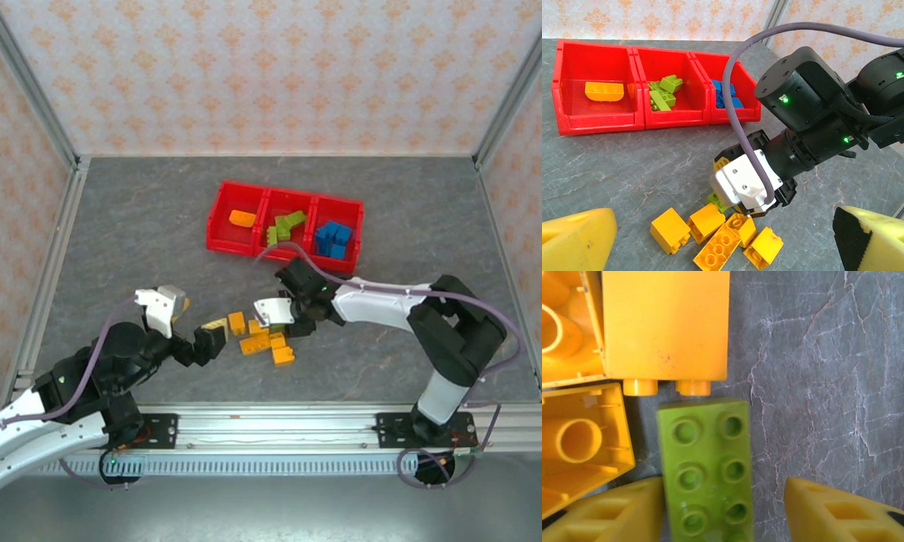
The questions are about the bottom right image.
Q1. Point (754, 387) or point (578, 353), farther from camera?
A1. point (754, 387)

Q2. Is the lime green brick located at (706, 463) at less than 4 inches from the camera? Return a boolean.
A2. True

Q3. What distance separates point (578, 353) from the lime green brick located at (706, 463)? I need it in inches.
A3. 2.1

